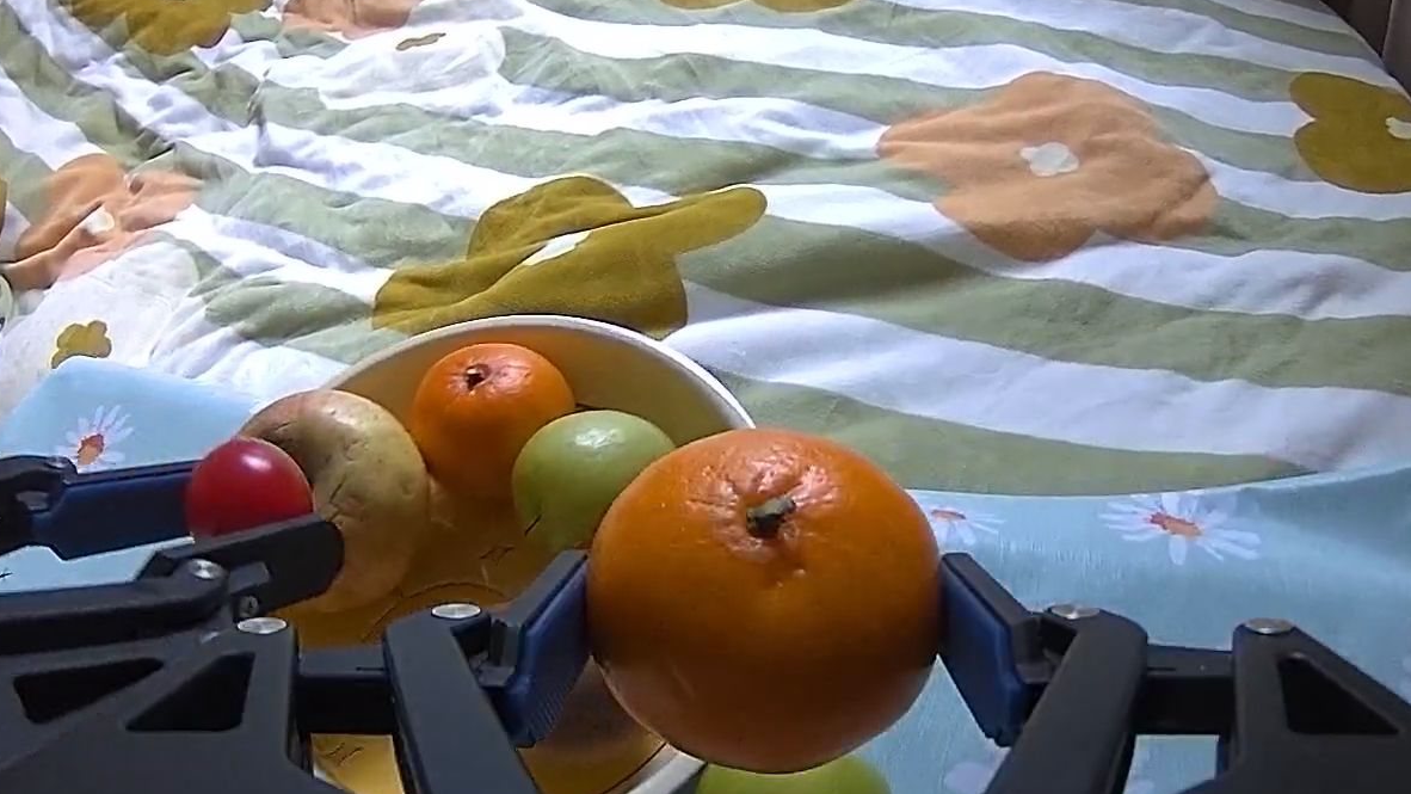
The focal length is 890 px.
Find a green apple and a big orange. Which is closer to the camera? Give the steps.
Green apple: pixel (570, 472), depth ≈ 25.4 cm
Big orange: pixel (762, 574), depth ≈ 11.3 cm
Comparison: 11.3 < 25.4
Answer: big orange
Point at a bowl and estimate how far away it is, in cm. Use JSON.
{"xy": [597, 758], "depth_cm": 21.8}
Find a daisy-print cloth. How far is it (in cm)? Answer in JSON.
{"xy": [1405, 570], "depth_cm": 25.9}
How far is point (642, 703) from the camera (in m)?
0.118
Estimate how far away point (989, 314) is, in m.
0.606
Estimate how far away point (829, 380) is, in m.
0.577
